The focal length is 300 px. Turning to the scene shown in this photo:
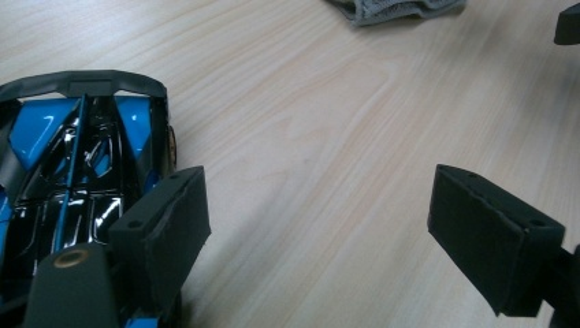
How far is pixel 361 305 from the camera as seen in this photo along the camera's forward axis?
144mm

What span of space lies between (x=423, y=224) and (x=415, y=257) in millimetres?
21

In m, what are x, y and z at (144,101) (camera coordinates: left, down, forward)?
(0.068, -0.029, 0.137)

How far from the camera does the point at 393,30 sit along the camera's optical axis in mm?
249

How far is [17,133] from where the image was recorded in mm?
120

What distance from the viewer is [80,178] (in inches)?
4.53

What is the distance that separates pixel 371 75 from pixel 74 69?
193 millimetres

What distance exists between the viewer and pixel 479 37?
268mm

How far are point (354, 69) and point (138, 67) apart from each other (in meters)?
0.146

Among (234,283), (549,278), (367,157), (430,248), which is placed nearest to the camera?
(549,278)

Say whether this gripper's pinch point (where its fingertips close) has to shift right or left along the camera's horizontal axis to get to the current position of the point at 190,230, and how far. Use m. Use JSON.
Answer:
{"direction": "left", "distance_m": 0.038}

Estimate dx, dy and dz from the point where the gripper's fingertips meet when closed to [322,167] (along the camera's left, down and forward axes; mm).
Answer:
(-9, -6, 62)

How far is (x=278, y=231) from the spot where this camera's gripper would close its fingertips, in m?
0.051

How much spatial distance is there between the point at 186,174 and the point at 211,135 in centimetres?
8.4

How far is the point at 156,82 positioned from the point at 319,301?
0.129 metres

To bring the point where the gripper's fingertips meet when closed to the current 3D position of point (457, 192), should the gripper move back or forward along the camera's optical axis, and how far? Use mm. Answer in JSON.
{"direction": "back", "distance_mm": 40}

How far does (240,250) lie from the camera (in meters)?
0.145

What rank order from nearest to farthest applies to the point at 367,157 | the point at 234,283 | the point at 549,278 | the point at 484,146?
the point at 549,278
the point at 234,283
the point at 367,157
the point at 484,146

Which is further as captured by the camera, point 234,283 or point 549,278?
point 234,283

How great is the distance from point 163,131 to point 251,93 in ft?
0.233

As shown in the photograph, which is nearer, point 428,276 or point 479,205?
point 479,205

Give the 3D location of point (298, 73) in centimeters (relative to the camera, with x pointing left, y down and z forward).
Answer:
(-0.6, -6.3, 20.7)

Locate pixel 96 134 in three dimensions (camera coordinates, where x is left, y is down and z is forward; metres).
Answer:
(0.082, -0.013, 0.125)

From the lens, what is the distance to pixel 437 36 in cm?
25.7

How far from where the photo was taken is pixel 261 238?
0.150 m

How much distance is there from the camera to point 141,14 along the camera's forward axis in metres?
0.204
